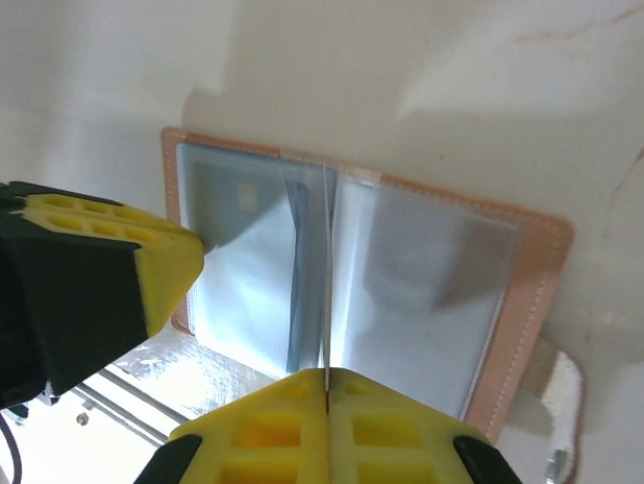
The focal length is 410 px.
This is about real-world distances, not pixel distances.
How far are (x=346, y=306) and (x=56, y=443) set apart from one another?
1.215 feet

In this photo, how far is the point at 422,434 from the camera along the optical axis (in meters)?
0.065

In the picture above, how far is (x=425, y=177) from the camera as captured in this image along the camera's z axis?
13.5cm

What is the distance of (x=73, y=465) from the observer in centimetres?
37.0

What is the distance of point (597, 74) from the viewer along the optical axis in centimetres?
10.5

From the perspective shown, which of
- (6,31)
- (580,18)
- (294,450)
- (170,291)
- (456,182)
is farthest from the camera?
(6,31)

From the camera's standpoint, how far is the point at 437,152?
0.428ft

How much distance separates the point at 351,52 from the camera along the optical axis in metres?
0.133

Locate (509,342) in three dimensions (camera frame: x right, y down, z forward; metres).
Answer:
(0.062, 0.033, 0.134)

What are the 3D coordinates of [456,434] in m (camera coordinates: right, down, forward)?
(0.021, 0.030, 0.063)

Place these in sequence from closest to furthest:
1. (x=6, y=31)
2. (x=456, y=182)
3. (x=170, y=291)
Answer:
1. (x=456, y=182)
2. (x=170, y=291)
3. (x=6, y=31)

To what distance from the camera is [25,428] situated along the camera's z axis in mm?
397

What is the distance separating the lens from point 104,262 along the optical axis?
13.2 cm

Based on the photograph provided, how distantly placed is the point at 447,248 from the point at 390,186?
29 millimetres

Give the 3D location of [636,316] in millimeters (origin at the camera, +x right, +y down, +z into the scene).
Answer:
(92, 22, 119)

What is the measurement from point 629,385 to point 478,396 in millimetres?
45

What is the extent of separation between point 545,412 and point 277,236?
0.114 meters

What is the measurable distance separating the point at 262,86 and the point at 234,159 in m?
0.029

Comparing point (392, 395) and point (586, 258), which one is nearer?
point (392, 395)

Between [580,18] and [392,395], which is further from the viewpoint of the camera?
[580,18]

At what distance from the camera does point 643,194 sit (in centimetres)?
10.9

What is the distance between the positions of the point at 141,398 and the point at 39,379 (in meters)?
0.151
